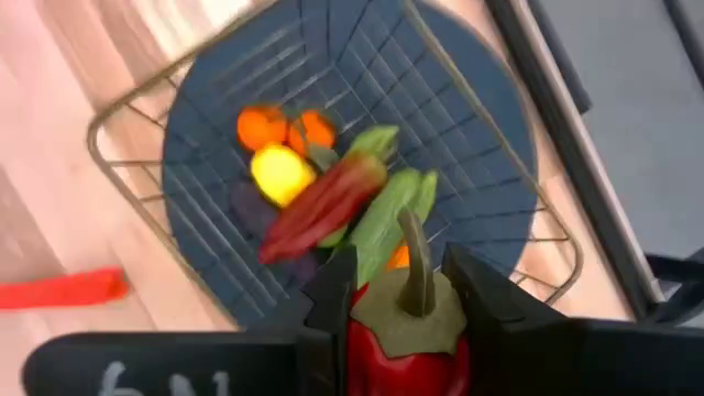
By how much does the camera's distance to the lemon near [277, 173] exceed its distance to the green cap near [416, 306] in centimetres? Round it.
approximately 22 centimeters

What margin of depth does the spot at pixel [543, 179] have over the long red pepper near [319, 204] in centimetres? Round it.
approximately 11 centimeters

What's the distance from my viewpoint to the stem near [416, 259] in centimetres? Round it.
approximately 8 centimeters

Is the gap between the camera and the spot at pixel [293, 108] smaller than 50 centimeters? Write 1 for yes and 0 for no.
1

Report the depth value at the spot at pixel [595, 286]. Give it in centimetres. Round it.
approximately 41 centimeters

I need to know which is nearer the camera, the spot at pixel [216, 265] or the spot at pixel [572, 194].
the spot at pixel [216, 265]

